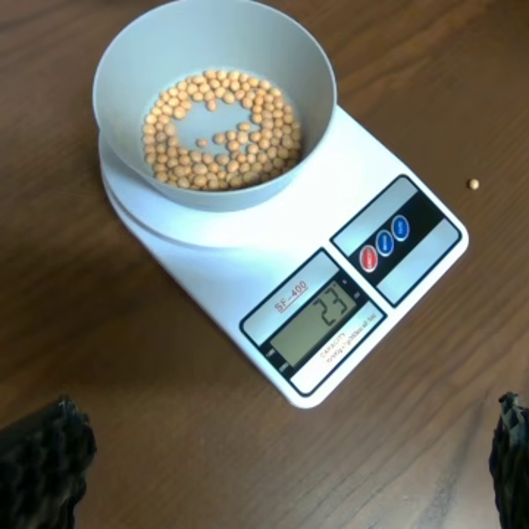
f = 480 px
how much do we translate the arm in the plane normal to the approach direction to target the bowl at (193, 37)
Use millimeters. Leave out the unit. Count left and up as positive.
Answer: 58, 69
Is the fingertip distance to the white scale at (307, 269) shorter than 100 mm? Return a boolean.
Answer: false
How far are the tips of the gripper jaws from the display at (326, 310)? Use millimeters. Leave out the unit.
Answer: 177
distance from camera to the bowl at (193, 37)? Use millimeters. Leave out the unit.
Answer: 268
